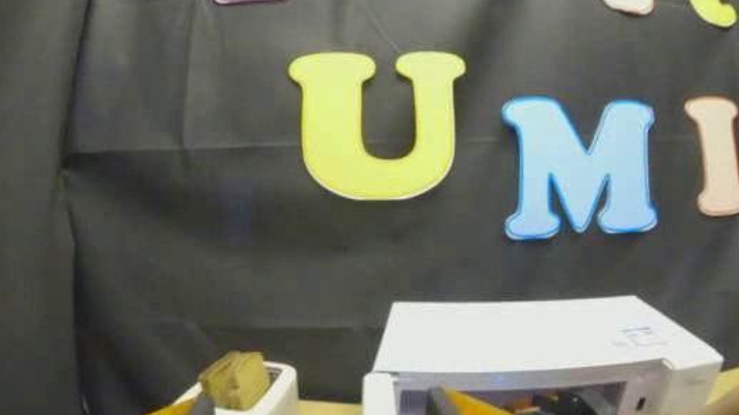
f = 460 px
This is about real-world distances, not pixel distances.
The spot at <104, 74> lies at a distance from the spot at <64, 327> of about 24.6 inches.
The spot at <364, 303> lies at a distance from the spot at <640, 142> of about 27.5 inches.
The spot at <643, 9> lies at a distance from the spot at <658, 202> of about 21.6 inches.
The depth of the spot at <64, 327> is 29.9 inches.
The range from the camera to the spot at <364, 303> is 32.9 inches.
